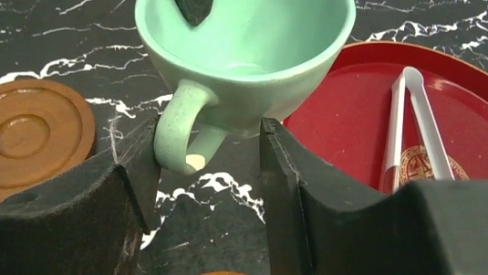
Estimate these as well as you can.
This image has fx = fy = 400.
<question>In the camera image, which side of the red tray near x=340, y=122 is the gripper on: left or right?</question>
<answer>left</answer>
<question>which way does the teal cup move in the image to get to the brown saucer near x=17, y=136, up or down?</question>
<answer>down</answer>
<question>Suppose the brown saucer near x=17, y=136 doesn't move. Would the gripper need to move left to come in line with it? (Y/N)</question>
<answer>Y</answer>
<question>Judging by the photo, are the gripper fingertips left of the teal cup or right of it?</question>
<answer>left</answer>
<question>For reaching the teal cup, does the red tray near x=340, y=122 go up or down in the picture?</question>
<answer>up</answer>
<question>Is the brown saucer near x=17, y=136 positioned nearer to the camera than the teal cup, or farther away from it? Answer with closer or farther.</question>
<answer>farther</answer>
